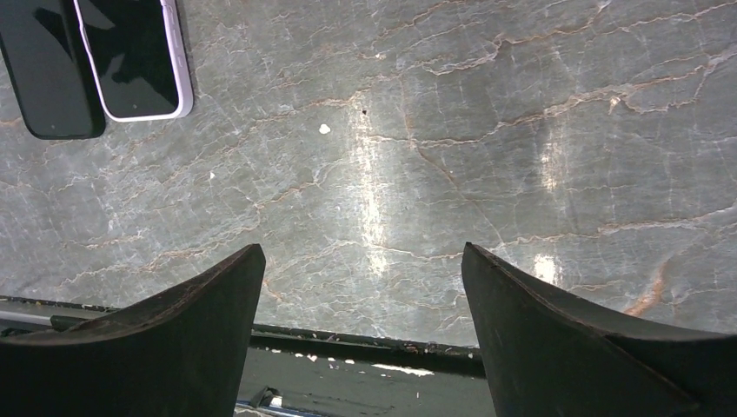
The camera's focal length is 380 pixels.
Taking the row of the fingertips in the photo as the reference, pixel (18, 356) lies below it.
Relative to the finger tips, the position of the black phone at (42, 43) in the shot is higher.
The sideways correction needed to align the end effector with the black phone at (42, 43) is 24cm to the left.
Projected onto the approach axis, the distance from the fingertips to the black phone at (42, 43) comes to 19cm.
